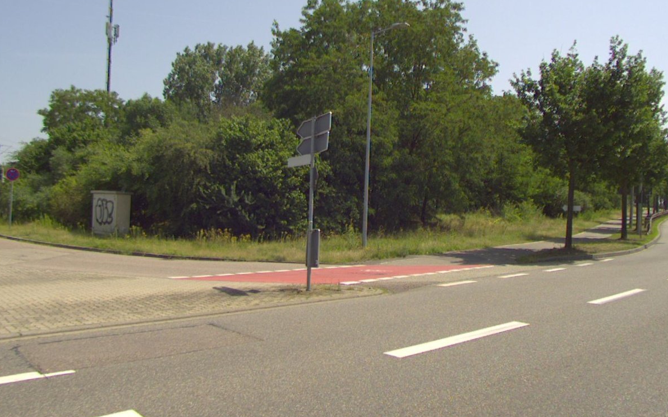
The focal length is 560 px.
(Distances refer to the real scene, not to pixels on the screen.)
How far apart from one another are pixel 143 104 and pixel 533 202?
33.2 metres

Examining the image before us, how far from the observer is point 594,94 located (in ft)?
70.8

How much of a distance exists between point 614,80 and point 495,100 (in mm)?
12412

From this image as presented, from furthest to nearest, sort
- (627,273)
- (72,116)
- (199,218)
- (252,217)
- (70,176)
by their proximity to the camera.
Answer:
(72,116)
(70,176)
(199,218)
(252,217)
(627,273)

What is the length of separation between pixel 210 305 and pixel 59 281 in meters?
4.48

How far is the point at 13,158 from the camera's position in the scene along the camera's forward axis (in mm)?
35866

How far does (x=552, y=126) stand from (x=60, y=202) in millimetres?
24306

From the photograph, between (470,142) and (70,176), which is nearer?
(470,142)

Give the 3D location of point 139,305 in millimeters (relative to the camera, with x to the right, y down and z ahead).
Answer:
(-3163, 1527, 8931)

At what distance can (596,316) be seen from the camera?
8.67m

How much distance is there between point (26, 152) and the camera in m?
35.5

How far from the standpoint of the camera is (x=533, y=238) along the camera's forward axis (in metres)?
29.7

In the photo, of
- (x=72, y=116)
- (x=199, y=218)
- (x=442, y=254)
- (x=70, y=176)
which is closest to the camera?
(x=442, y=254)

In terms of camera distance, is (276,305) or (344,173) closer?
(276,305)

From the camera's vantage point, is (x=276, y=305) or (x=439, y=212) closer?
(x=276, y=305)

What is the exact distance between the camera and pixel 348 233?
24.9 meters

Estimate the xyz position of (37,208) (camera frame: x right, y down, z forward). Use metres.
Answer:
(-16.68, 0.00, 30.65)

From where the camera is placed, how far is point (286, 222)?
23.8 m

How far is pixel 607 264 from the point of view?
18.9m

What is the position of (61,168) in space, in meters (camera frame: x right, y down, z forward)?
(-16.25, -2.29, 32.61)

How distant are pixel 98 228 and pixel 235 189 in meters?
7.39

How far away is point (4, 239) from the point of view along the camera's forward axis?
23.3m

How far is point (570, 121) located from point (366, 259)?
9.08m
